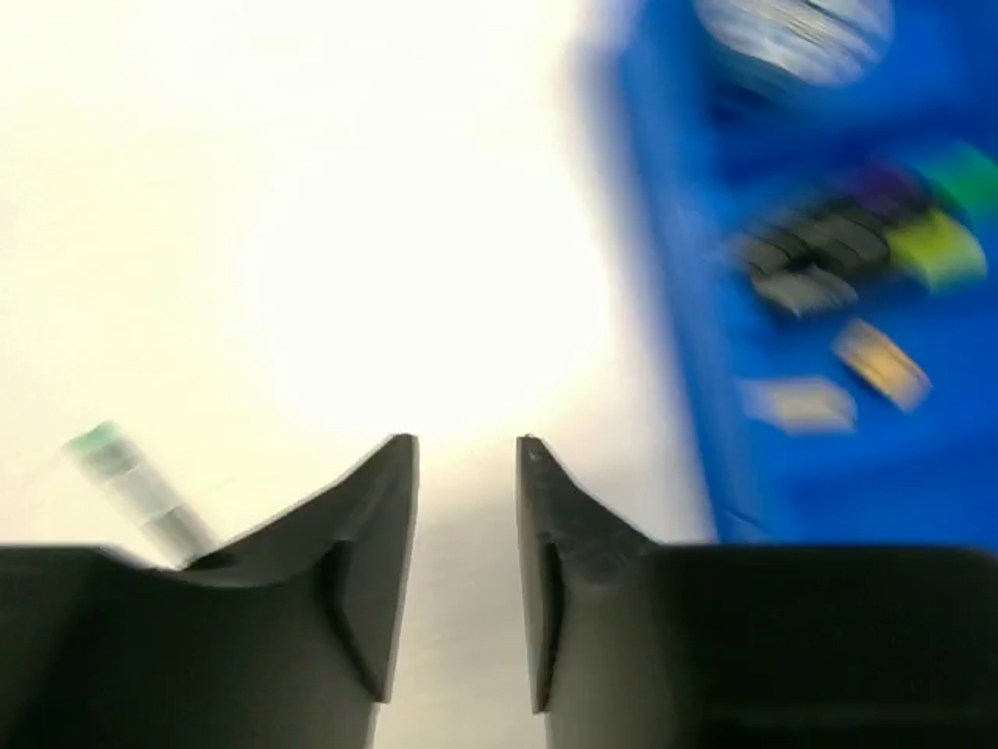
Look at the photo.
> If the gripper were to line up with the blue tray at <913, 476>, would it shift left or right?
right
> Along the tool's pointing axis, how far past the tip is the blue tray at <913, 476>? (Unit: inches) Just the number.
3.3
